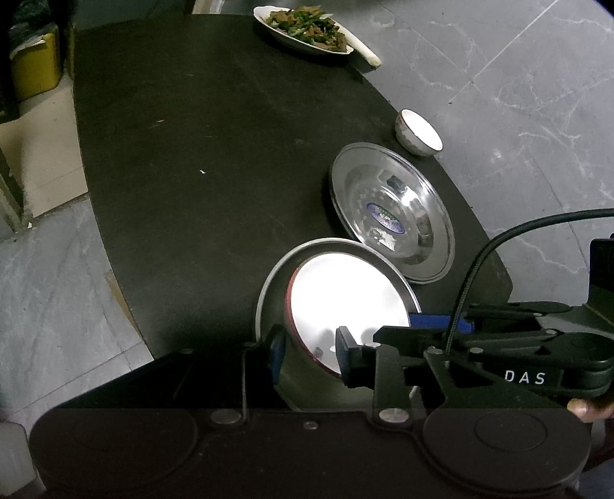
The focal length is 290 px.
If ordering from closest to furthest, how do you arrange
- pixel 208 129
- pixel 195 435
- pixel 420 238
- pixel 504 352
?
pixel 195 435, pixel 504 352, pixel 208 129, pixel 420 238

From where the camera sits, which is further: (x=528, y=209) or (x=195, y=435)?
(x=528, y=209)

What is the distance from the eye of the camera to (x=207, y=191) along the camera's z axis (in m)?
0.225

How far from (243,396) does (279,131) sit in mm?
285

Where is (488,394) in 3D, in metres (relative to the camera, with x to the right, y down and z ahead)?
(0.049, 0.036, 0.062)

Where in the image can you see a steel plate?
(268, 291)

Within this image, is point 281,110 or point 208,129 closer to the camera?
point 208,129

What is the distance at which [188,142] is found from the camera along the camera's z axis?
23.4cm

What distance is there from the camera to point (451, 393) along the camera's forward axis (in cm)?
6.6

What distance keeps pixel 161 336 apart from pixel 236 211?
11.6cm

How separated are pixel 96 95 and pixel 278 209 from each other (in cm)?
24.8

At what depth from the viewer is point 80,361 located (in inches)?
25.10

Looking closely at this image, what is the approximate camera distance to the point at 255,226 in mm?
233

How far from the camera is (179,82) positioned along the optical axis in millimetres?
257

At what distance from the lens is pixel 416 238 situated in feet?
0.999

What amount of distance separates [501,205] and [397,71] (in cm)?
29.4

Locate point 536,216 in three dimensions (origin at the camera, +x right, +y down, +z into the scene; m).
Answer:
(0.360, -0.076, 0.350)

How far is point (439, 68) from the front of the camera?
35.8 centimetres
